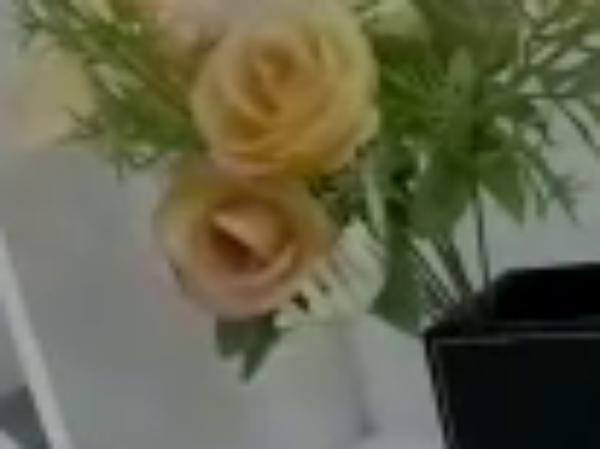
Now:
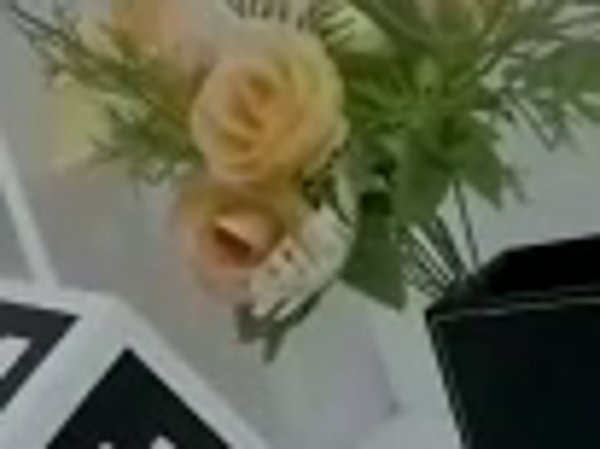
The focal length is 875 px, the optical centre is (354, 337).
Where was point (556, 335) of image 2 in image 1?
[567, 368]
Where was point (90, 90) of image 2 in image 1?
[74, 57]
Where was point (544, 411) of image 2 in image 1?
out of view
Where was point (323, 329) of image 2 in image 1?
[303, 345]
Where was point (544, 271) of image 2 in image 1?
[556, 297]
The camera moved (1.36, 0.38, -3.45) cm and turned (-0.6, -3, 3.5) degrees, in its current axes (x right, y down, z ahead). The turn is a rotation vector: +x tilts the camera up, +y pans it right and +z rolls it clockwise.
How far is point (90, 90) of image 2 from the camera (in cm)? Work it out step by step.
Same point in image 1: (74, 57)
Lens distortion: too large to triangulate
Depth ≈ 23.8 cm
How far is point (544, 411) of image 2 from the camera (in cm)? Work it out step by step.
Same point in image 1: out of view, so can't triangulate
Depth ≈ 35.0 cm
